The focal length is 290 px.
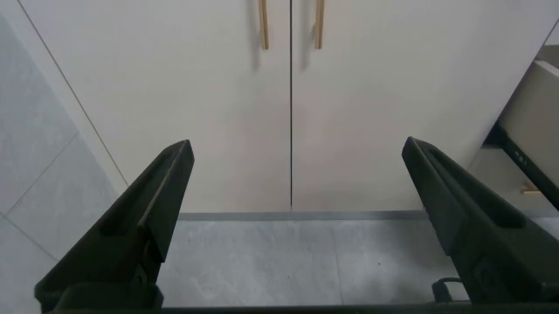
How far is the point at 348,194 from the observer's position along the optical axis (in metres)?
0.663

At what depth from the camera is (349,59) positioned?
43.4 centimetres

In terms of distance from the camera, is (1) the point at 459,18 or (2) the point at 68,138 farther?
(2) the point at 68,138

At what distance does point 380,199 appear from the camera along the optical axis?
0.672m

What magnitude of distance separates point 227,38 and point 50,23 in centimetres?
24.9

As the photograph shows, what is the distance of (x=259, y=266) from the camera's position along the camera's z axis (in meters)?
0.742

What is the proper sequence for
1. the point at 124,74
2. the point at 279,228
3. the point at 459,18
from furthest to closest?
the point at 279,228 → the point at 124,74 → the point at 459,18

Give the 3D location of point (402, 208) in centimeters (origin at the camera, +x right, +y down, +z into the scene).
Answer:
(30.0, 11.6, 69.3)

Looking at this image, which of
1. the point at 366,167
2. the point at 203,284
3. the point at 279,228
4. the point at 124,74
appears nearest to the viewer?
the point at 124,74

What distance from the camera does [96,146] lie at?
1.848 ft

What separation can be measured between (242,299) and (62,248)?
38.8cm

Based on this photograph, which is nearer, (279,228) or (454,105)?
(454,105)

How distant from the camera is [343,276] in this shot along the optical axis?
713 mm

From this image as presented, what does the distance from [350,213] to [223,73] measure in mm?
536

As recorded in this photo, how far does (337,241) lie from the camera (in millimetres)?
778

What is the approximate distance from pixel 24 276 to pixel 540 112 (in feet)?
2.780

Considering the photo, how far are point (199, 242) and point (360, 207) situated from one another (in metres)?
0.443

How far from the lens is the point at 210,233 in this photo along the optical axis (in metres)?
0.816

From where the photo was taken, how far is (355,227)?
80.2 centimetres

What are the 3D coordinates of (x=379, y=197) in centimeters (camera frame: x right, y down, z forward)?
(23.6, 8.7, 66.7)

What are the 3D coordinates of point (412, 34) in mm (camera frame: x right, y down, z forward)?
(192, -179, 407)

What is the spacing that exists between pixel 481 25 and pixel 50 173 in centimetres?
70.6

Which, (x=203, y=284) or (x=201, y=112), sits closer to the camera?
(x=201, y=112)
